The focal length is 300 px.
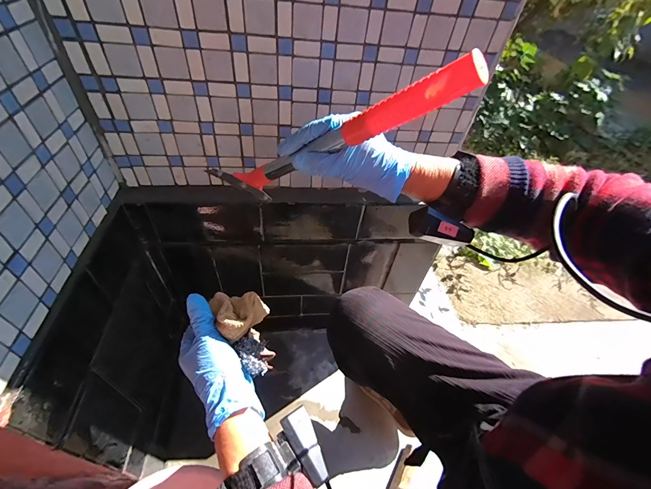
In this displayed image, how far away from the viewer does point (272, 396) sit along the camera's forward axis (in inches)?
34.06

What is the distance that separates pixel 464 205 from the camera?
1.088 feet

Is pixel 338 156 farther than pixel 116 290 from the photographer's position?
No

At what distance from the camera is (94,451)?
476 millimetres

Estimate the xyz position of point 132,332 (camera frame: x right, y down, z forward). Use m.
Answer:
(-0.360, 0.165, 0.567)

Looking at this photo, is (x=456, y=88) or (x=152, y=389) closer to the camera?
(x=456, y=88)

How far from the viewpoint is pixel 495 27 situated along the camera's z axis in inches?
17.07

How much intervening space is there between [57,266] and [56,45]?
281mm

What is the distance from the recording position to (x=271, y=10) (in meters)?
0.39

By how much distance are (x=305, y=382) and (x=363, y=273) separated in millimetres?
408

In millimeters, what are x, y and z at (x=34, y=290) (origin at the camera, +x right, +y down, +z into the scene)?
(-339, 53, 353)

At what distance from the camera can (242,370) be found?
0.34m

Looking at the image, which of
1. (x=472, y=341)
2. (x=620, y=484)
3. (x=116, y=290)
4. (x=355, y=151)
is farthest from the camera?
(x=472, y=341)

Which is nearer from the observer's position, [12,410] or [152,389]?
[12,410]

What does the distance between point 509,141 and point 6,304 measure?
2.82 m

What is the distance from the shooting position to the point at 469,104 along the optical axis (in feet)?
1.68

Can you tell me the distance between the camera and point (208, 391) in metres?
0.31

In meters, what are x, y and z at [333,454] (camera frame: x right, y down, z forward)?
(0.021, 0.544, 0.784)

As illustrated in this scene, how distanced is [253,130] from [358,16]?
22.3 cm

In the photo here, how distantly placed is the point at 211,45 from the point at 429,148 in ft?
1.28

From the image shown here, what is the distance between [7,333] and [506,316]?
4.836 ft

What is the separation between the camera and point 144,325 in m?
0.61

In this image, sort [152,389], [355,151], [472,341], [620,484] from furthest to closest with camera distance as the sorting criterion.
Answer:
[472,341], [152,389], [355,151], [620,484]
